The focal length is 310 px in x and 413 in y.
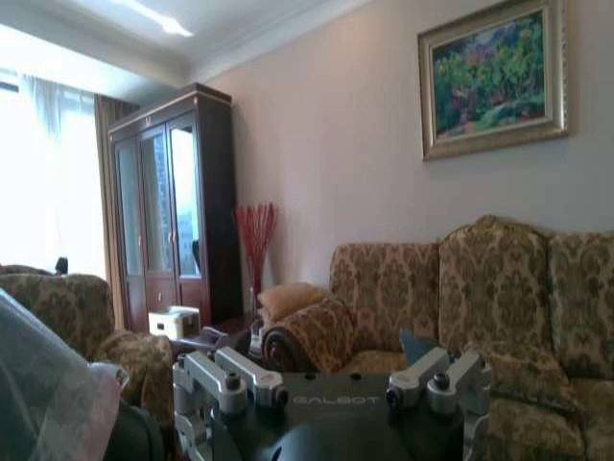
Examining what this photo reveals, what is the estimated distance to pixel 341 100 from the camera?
2483 mm

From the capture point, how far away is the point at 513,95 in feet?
6.165

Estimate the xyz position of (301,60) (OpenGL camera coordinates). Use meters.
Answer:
(-0.064, 1.116, -2.652)

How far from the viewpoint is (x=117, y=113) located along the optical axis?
12.192 feet

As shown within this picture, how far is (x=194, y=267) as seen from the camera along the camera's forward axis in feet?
9.531

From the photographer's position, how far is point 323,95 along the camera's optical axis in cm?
255.7

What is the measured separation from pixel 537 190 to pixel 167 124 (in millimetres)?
3013

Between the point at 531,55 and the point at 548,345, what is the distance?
48.91 inches

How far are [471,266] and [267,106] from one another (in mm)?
1992

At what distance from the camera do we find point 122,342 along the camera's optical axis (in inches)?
66.43

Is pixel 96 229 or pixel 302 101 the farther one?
pixel 96 229

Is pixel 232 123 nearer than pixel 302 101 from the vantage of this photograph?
No

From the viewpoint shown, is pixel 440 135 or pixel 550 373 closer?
pixel 550 373

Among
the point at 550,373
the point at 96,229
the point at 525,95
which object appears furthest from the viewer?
the point at 96,229

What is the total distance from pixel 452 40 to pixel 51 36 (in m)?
3.025

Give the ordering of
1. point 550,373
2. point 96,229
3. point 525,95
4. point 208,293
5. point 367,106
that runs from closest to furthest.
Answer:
point 550,373 → point 525,95 → point 367,106 → point 208,293 → point 96,229

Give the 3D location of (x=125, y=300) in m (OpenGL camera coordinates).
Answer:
(-2.117, -0.566, -3.560)

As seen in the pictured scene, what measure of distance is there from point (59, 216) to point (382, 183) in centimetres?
331.7

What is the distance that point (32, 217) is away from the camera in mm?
3082

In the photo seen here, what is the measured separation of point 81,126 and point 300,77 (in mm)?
2602

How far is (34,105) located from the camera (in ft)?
10.220

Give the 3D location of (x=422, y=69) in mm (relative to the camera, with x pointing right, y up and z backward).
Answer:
(780, 850, -2132)

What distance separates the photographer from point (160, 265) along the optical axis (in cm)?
316.2
